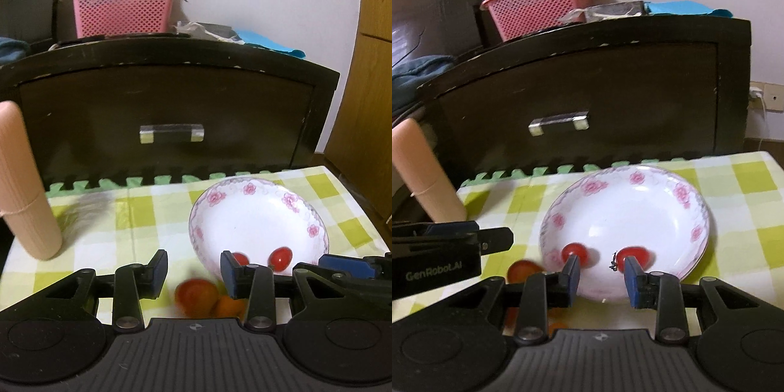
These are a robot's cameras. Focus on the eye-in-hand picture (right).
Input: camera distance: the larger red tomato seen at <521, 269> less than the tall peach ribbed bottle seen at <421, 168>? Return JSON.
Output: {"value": true}
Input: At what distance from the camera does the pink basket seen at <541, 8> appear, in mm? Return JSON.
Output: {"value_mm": 419}
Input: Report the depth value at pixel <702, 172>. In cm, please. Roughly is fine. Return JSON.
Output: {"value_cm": 31}
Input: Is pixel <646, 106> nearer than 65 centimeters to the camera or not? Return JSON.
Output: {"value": true}
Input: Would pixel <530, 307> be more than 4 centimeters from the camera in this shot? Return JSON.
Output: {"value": true}
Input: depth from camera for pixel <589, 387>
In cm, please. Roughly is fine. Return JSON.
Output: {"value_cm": 4}
